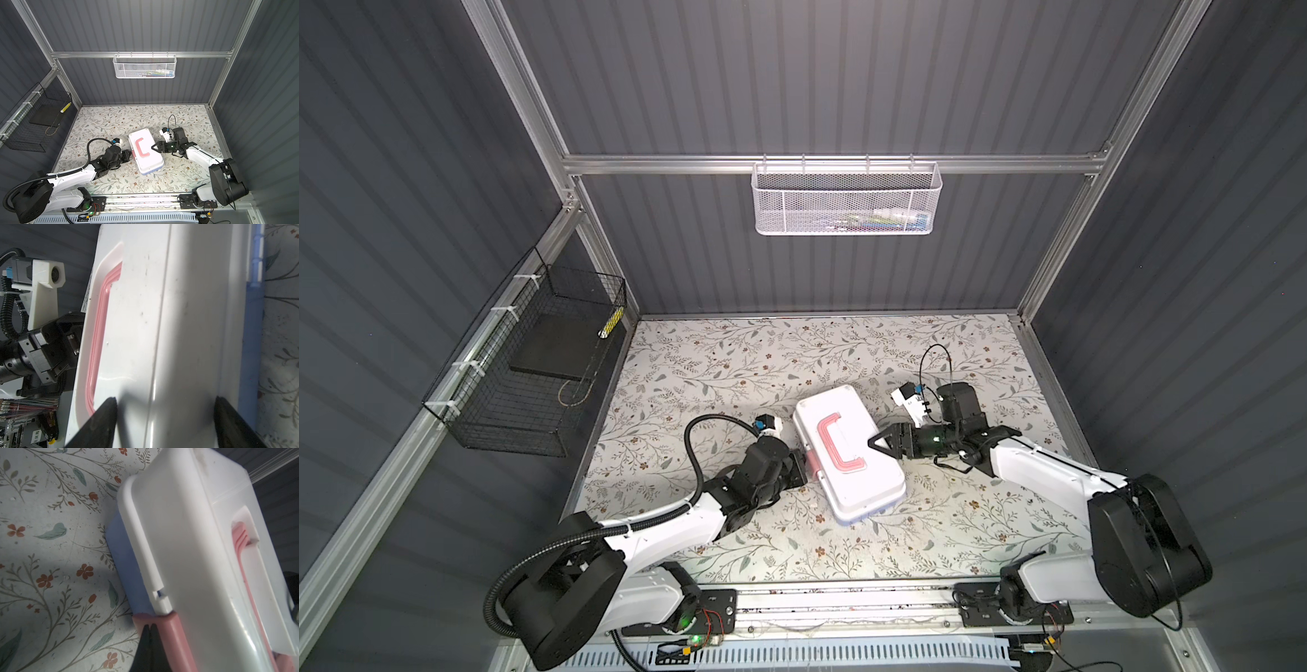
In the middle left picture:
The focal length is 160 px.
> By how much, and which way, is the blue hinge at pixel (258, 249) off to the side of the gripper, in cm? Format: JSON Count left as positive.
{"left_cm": -6.2}
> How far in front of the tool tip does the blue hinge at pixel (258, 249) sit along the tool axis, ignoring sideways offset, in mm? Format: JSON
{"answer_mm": 49}
